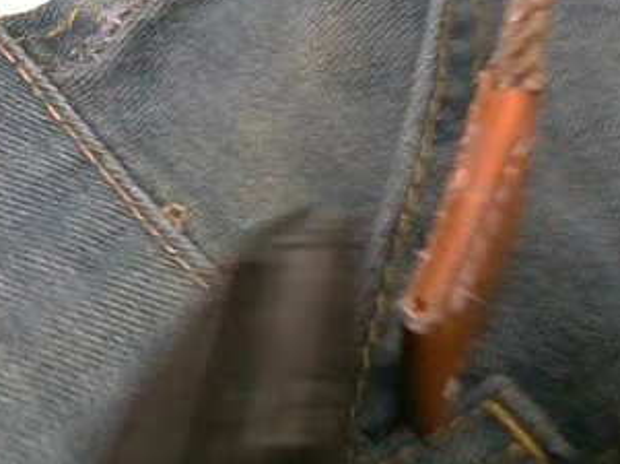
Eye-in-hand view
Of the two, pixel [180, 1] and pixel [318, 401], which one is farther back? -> Pixel [180, 1].
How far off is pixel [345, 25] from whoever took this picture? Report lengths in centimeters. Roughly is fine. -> Roughly 12 centimetres.
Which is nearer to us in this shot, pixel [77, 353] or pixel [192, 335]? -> Pixel [192, 335].
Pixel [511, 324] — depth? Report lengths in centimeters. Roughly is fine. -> Roughly 9 centimetres.
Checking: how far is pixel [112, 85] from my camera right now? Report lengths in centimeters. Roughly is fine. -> Roughly 13 centimetres.
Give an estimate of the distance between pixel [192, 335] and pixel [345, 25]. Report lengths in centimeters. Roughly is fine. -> Roughly 6 centimetres.
